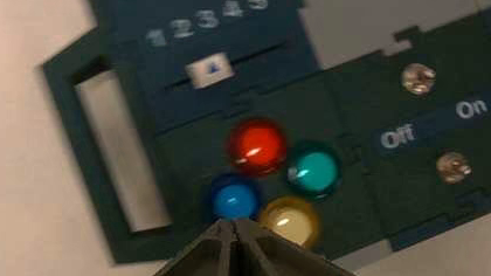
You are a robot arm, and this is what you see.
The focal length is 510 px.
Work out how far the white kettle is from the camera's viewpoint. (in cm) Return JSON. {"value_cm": null}
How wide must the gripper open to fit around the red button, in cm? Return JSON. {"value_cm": 3.0}
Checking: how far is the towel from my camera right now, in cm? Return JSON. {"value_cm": null}
